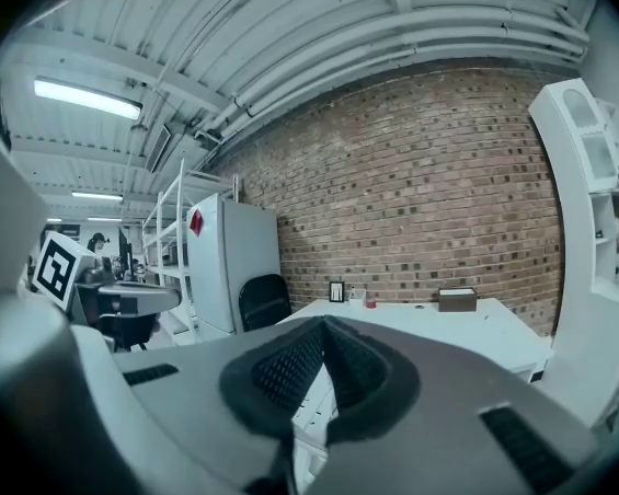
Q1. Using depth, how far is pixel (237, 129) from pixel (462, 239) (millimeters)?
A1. I get 2165 millimetres.

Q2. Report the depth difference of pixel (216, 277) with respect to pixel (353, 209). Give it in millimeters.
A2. Around -165 millimetres, I think.

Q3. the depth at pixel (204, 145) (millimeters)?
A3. It's 1686 millimetres away.

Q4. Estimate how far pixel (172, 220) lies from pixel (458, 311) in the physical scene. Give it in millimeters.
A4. It comes to 3785 millimetres.

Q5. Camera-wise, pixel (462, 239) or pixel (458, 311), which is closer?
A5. Pixel (458, 311) is closest.

